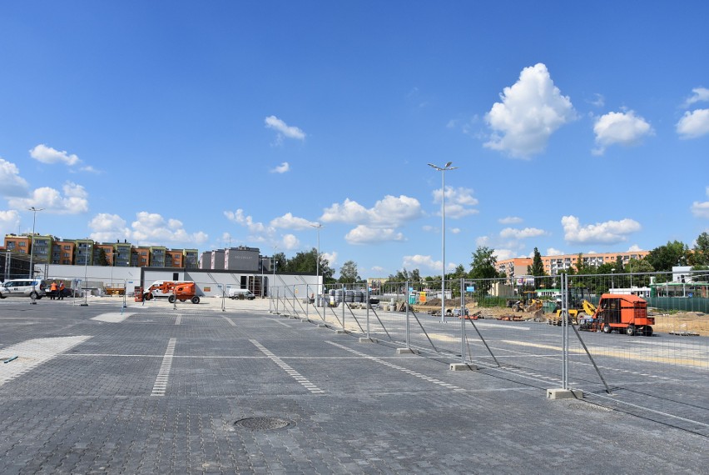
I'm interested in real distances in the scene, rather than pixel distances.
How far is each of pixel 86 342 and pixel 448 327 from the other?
1651 cm

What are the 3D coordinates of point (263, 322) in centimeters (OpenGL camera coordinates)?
(-499, -467, -2942)

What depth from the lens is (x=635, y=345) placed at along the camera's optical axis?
16203mm

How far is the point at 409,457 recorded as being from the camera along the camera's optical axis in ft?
19.0

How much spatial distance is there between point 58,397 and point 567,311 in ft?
28.4

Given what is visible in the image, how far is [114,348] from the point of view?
15195mm

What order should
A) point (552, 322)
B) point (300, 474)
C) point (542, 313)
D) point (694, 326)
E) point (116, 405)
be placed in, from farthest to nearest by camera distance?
point (542, 313), point (552, 322), point (694, 326), point (116, 405), point (300, 474)

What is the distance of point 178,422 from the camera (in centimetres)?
716

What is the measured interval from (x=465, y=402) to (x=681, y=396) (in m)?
4.40

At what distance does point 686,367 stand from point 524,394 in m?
6.95

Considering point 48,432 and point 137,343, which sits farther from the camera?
point 137,343

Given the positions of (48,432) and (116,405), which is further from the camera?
(116,405)

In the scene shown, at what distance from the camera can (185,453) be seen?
5.75 metres

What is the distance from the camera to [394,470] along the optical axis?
5344mm

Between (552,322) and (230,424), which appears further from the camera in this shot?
(552,322)

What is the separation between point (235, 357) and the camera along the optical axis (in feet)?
46.6

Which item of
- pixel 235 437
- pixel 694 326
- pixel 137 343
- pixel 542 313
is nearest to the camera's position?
pixel 235 437

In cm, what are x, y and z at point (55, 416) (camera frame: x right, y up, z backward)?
(-406, -242, -730)

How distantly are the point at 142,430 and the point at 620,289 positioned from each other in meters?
8.53

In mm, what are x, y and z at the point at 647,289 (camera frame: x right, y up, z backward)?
(5324, -947, -9781)

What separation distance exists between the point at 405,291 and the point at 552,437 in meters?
9.89

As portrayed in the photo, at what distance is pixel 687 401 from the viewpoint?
953cm

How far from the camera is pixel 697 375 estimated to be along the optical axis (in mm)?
12789
